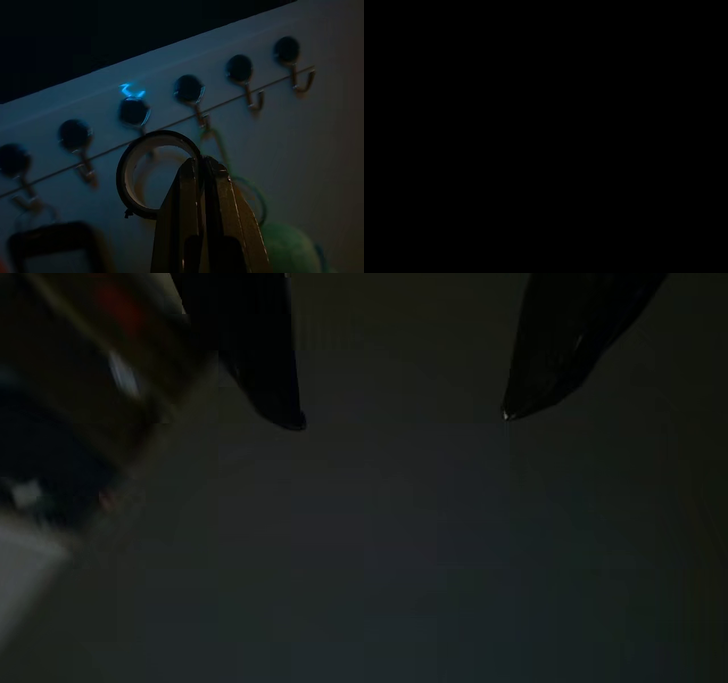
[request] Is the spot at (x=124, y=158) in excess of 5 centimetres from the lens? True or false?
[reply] True.
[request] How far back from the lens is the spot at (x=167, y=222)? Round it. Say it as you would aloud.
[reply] Seven centimetres.
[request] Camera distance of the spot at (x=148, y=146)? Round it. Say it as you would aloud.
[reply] Thirteen centimetres.
